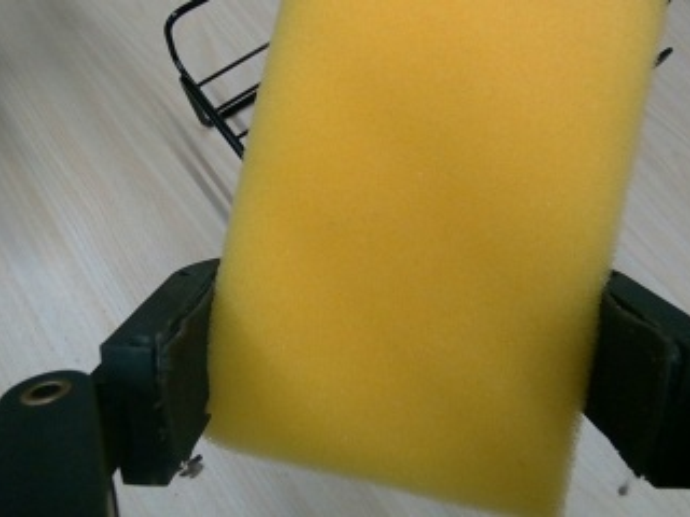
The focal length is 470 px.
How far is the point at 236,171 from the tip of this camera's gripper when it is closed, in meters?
0.158

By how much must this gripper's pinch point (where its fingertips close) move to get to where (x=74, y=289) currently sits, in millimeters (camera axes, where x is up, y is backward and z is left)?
(-9, -113, 140)

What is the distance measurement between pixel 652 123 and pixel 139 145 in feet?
0.931

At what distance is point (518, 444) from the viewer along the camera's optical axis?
0.262 feet

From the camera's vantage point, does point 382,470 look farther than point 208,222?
No

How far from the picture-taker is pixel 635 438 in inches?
2.84

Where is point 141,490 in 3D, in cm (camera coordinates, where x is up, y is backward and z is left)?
(-9.9, -19.9, 8.6)

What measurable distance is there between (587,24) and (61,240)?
0.792ft

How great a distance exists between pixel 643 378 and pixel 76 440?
0.256 ft

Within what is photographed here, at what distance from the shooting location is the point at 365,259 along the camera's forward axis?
0.081 metres

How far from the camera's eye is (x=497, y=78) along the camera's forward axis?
0.255ft

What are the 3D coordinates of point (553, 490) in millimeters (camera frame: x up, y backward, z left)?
(-40, -81, -36)

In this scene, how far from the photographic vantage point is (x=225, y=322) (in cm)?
8.4

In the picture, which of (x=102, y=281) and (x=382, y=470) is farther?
(x=102, y=281)

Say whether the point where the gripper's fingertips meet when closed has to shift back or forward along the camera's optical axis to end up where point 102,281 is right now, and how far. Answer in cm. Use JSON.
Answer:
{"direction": "forward", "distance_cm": 11.5}

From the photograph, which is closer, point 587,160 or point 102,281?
point 587,160

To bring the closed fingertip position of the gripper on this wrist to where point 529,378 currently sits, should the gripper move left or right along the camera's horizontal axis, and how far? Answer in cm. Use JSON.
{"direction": "right", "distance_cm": 2.2}

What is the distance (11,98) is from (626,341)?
0.312 m

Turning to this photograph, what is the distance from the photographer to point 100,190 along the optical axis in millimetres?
242

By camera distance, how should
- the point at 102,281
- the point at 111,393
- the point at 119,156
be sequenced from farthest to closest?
the point at 119,156 → the point at 102,281 → the point at 111,393

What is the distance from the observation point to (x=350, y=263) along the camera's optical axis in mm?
81

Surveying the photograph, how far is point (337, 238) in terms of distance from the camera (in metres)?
0.081

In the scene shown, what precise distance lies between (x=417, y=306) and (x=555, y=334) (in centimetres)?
2.4

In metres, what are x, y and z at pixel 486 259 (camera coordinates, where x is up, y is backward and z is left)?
(0.000, -0.079, -0.024)

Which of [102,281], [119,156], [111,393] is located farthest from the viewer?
[119,156]

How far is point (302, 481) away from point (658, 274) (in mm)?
200

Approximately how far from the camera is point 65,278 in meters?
0.227
